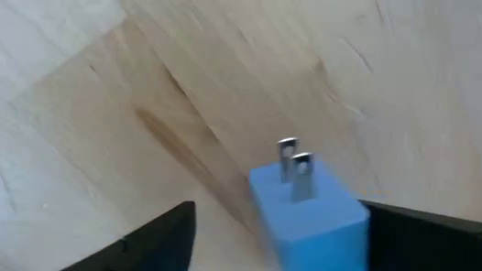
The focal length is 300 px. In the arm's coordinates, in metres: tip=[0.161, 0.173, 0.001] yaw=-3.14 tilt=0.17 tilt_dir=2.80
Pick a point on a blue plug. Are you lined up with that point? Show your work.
Blue plug: at (312, 228)
Where the gripper would land: (277, 214)
Gap right in the image: about 0.002 m
Gap up in the image: about 0.014 m, after correcting for the viewing angle (in raw pixels, the point is below the landing spot)
Image right, in the arm's axes = (cos(yaw), sin(yaw)) = (cos(-3.14), sin(-3.14)) = (-1.000, -0.002)
Image up, in the arm's axes = (-sin(yaw), cos(yaw)) = (0.002, -1.000)
Move = gap right * image right + gap up * image up = 0.002 * (-1.000, -0.002) + 0.014 * (0.002, -1.000) = (-0.002, -0.014) m
Goal = tip + move = (0.161, 0.173) + (-0.002, -0.014) = (0.159, 0.159) m
Length of the move = sqrt((-0.002)^2 + (-0.014)^2) = 0.014 m
Lined up (within 0.02 m)? 0.014 < 0.02, so yes
